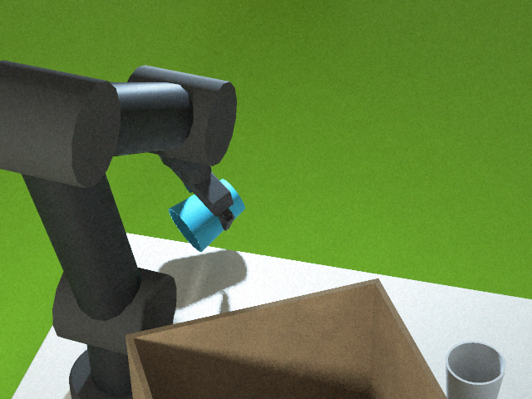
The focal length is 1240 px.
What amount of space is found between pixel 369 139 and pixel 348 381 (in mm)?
1625

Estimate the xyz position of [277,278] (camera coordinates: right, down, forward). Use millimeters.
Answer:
(16, 113, 1763)

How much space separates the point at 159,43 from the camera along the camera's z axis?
3.460 metres

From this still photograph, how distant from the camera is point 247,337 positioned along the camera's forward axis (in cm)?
141.8

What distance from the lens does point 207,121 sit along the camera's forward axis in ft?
4.872

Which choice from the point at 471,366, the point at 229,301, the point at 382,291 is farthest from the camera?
the point at 229,301

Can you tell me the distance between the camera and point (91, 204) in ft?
4.208

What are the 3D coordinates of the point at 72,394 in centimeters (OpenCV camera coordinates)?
(-24.3, 24.5, 155.3)

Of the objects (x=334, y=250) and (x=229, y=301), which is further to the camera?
(x=334, y=250)

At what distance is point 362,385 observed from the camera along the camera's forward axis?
153.2cm

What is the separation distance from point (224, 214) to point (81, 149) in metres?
0.510

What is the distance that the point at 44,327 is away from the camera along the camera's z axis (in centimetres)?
258.4

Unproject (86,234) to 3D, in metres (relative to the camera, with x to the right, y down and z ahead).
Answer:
(-0.190, 0.038, 1.312)

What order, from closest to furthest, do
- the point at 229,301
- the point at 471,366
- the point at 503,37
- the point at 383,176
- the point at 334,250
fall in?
the point at 471,366
the point at 229,301
the point at 334,250
the point at 383,176
the point at 503,37

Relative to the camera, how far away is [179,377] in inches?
56.09

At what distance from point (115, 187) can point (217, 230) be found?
4.084 ft

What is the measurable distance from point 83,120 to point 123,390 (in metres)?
0.479

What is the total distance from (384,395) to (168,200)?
1496 mm

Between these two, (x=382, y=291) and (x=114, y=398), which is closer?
(x=382, y=291)

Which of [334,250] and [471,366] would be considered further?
[334,250]

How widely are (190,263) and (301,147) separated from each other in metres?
1.312

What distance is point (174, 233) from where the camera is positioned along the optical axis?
281.6cm

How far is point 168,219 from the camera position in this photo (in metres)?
2.856
